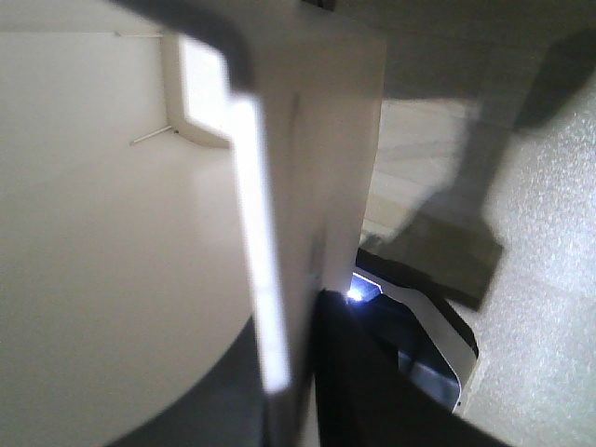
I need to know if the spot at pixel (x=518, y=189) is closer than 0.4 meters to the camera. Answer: No.
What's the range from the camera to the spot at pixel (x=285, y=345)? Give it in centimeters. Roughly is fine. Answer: Approximately 9 centimeters.
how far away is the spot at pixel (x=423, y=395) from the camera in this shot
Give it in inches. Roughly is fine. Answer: Depth: 3 inches.
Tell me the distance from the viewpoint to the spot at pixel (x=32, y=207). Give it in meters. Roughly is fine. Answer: That's 0.37 meters.
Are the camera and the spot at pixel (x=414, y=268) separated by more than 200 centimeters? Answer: No.
